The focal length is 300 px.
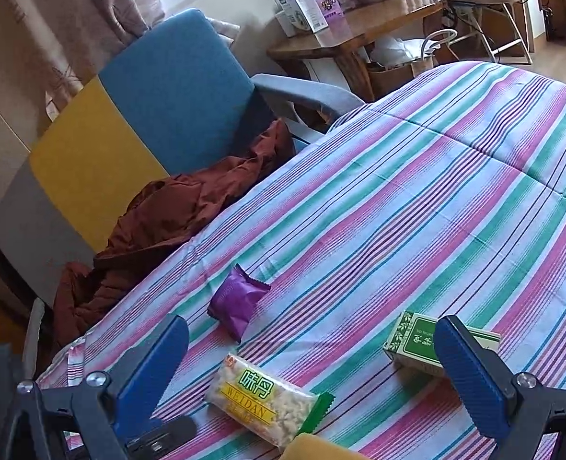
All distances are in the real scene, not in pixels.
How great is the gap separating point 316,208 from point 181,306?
7.84 inches

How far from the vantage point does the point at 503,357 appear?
0.143m

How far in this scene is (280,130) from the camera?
565 mm

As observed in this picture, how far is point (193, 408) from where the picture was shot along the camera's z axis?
0.240 metres

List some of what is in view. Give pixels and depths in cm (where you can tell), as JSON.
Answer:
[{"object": "wooden desk", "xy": [360, 23], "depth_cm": 74.0}, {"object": "rust-brown jacket", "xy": [178, 210], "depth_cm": 50.9}, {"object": "packet", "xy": [264, 405], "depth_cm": 19.3}, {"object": "box", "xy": [427, 347]}, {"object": "pouch", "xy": [238, 301], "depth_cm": 26.8}]

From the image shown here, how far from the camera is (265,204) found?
14.99 inches

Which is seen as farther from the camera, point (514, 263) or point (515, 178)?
point (515, 178)

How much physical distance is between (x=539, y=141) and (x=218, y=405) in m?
0.414

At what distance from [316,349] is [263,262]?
121 mm

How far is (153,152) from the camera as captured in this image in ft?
2.640

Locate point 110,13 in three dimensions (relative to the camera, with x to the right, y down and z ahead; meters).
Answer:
(-0.581, -0.690, 0.640)

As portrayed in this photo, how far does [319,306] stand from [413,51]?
2.800 feet

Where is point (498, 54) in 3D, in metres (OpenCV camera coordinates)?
(1.113, -0.940, 1.042)

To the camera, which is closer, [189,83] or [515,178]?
[515,178]

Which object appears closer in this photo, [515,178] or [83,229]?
[515,178]

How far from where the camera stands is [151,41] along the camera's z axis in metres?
0.703

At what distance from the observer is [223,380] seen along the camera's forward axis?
0.741 ft

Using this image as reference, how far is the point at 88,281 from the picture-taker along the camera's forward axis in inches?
21.17
